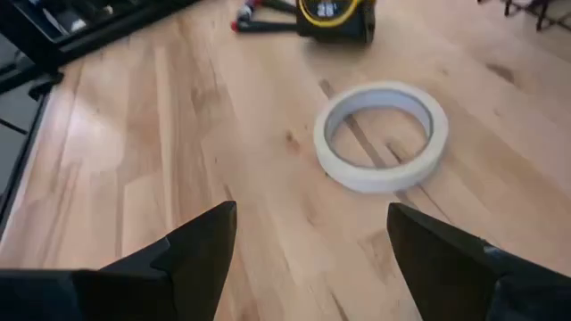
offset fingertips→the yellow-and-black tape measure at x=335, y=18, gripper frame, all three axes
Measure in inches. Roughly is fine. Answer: right: 1 inch; up: 4 inches; forward: 9 inches
